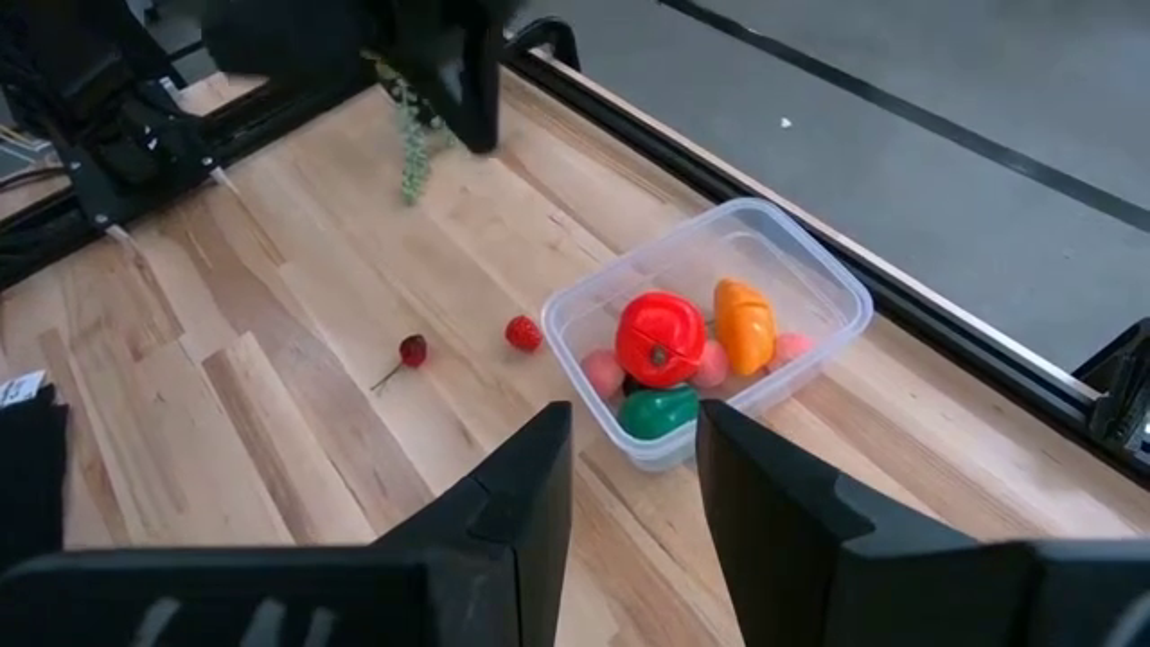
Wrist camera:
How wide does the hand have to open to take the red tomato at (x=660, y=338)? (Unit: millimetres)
54 millimeters

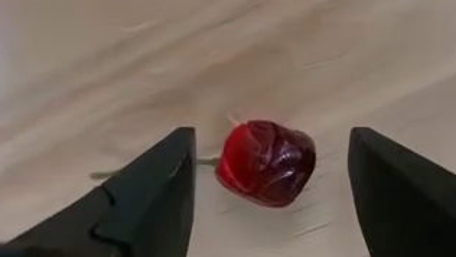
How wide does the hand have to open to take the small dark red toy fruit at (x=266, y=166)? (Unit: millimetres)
21 millimeters

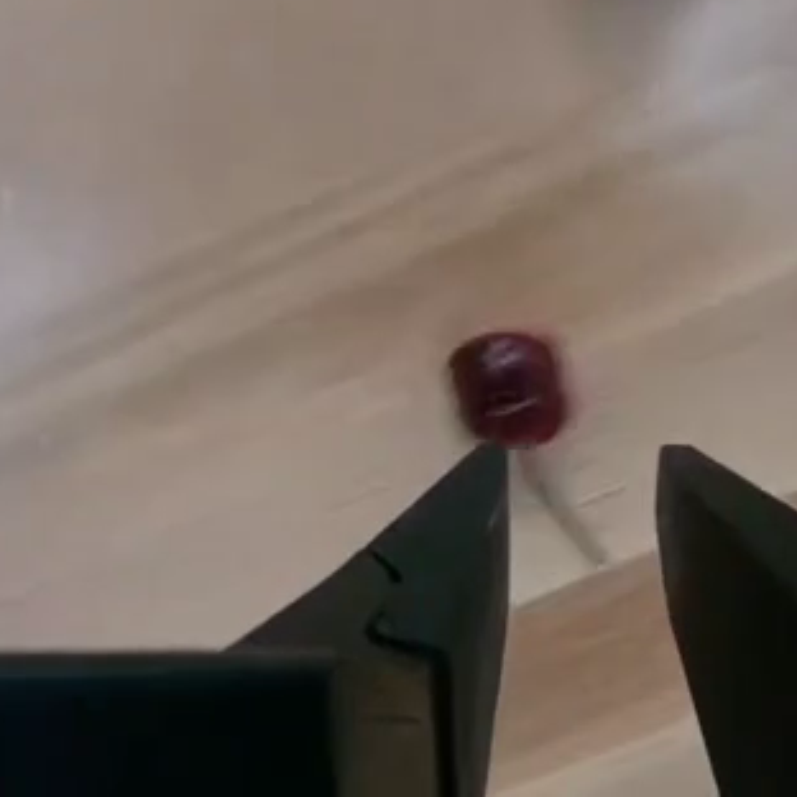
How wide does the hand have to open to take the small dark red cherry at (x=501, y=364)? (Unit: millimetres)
18 millimeters

